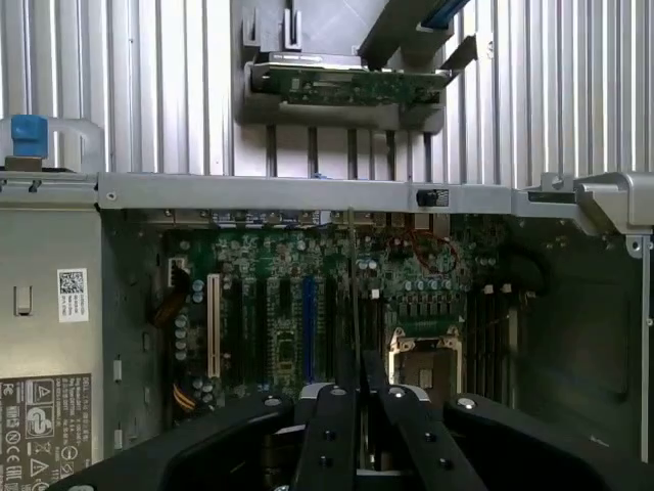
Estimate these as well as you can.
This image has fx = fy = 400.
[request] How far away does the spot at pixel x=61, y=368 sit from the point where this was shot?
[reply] ~7.6 in
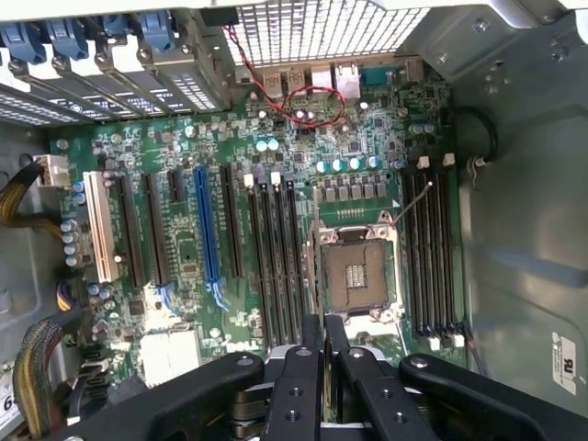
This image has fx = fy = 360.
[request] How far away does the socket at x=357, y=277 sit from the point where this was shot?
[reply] ~11.9 in
